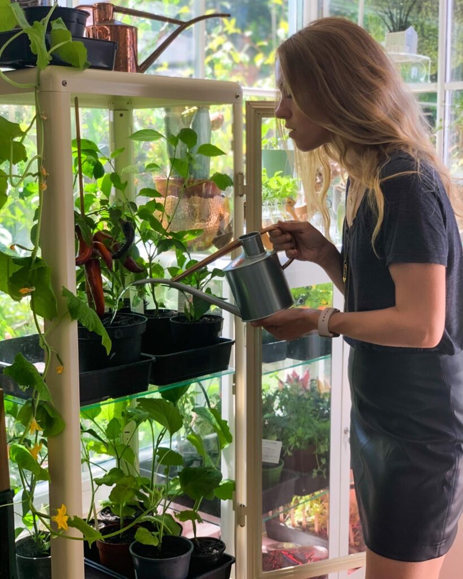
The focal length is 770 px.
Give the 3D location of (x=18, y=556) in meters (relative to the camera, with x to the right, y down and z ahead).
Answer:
(-0.43, 0.54, 1.55)

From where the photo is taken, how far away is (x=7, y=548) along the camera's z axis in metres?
1.36

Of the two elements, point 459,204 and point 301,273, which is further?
point 301,273

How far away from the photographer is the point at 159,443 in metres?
1.76

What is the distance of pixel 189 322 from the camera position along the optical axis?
1.66 m

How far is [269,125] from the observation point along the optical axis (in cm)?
266

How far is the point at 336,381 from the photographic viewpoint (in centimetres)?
206

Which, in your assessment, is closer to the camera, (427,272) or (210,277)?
(427,272)

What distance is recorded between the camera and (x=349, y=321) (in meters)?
1.43

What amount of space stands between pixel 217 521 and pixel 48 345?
2.52ft

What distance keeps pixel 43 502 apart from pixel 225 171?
952 mm

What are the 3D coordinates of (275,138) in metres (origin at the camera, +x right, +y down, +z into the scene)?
(0.11, -0.37, 1.87)

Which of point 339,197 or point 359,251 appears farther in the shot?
point 339,197

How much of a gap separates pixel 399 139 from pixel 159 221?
1.75 ft

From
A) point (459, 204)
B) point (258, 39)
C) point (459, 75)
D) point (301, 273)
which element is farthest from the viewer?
point (258, 39)

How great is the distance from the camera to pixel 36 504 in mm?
1900

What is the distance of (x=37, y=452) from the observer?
1.33 m

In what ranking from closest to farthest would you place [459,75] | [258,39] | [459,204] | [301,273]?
1. [459,204]
2. [301,273]
3. [459,75]
4. [258,39]

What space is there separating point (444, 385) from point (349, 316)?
232 millimetres

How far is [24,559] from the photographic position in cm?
154

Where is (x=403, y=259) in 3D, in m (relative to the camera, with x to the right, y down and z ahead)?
(0.29, -0.05, 1.31)

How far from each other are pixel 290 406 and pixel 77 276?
0.72 m

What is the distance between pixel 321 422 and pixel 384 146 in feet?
2.97
